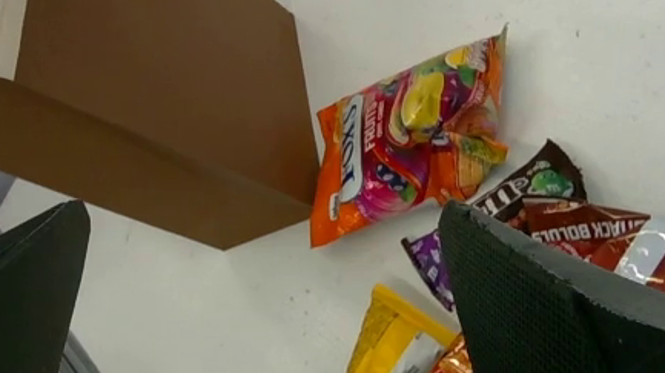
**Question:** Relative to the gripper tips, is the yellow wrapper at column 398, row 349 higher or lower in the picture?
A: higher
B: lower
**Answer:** B

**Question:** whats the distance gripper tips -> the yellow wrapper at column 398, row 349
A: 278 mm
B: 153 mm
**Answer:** A

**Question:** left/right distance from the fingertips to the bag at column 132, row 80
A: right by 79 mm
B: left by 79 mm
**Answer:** B

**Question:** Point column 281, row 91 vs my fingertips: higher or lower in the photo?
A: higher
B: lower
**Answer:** A

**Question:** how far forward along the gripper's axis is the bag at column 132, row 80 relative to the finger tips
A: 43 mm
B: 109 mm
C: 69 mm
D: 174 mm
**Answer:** D

